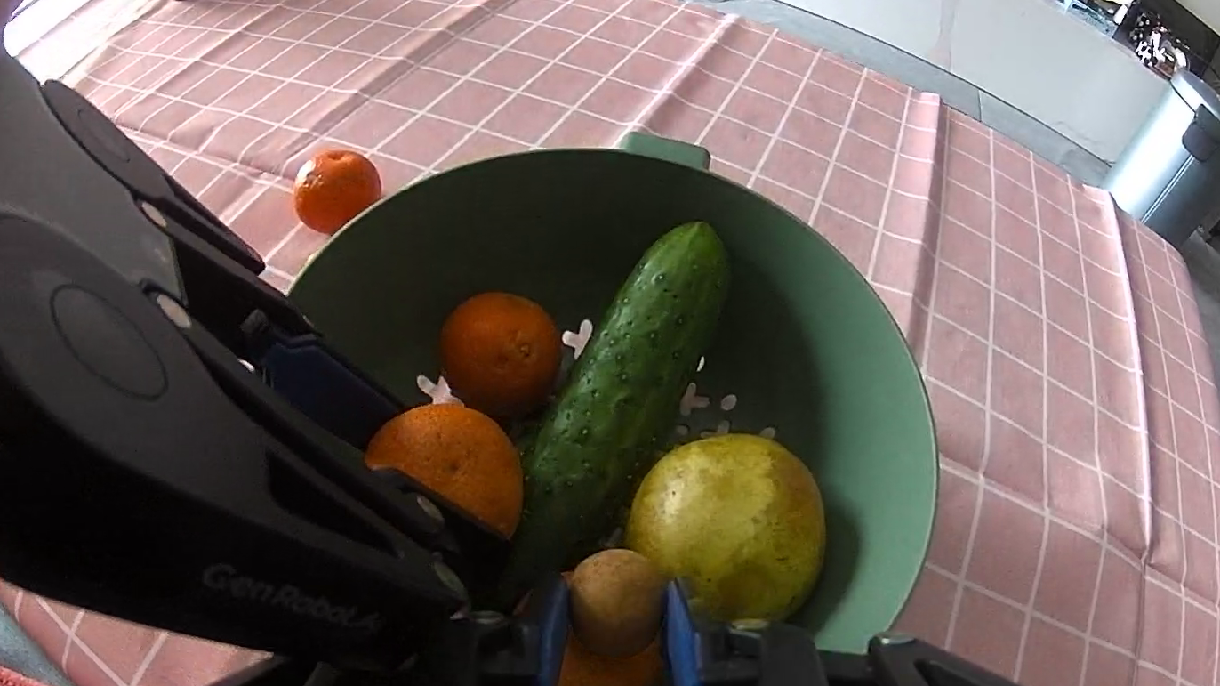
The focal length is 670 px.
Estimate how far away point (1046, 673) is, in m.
0.22
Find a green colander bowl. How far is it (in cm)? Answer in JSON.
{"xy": [809, 359], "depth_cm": 22.5}
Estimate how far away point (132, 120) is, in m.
0.33
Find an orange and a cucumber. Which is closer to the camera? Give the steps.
Orange: at (453, 450), depth ~ 16.8 cm
Cucumber: at (607, 426), depth ~ 20.3 cm
Depths: 16.8 < 20.3
Closer to the camera: orange
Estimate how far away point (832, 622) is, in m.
0.17
